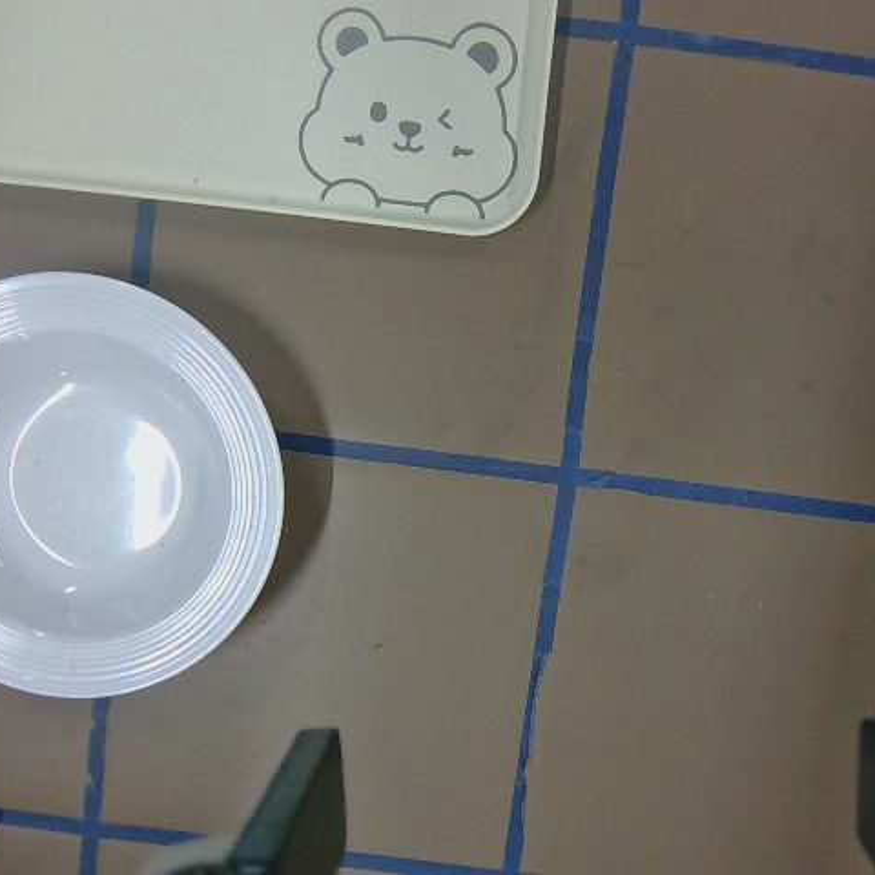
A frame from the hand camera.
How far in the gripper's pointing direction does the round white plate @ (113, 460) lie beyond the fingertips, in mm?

306 mm

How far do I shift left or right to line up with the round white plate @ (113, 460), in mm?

242 mm left

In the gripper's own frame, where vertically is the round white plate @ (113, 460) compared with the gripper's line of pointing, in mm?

12 mm up

